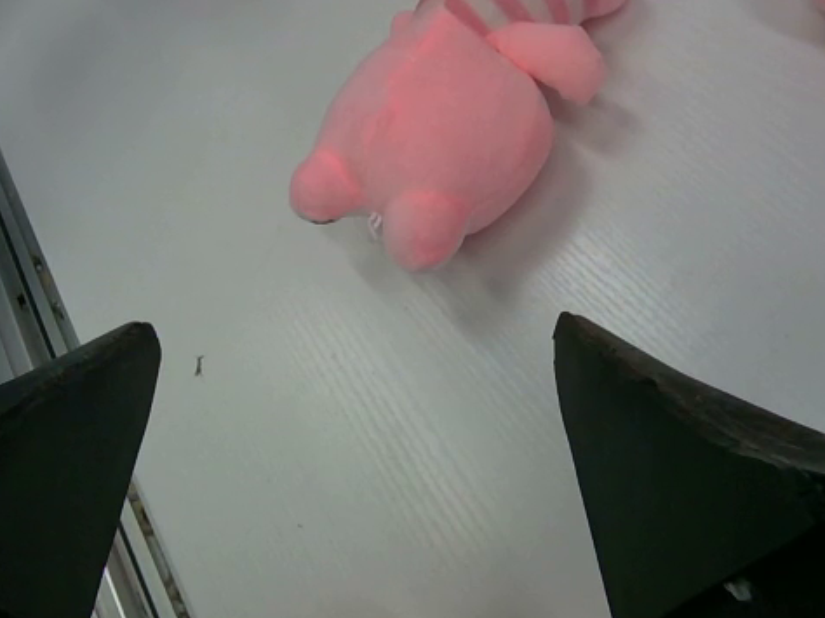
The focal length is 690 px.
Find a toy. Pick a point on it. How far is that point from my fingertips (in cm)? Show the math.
Where the fingertips would meet: at (353, 334), depth: about 14.9 cm
Toy: at (434, 140), depth: about 30.0 cm
Forward = object depth - fingertip depth = 30.0 - 14.9 = 15.1 cm
Right of the fingertips: about 3.0 cm
Down from the fingertips: about -6.5 cm
Distance = sqrt(forward^2 + right^2 + down^2) = sqrt(15.1^2 + 3.0^2 + (-6.5)^2) = 16.7 cm
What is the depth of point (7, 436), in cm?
8.9
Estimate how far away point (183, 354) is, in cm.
42.0
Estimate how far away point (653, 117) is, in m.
0.333
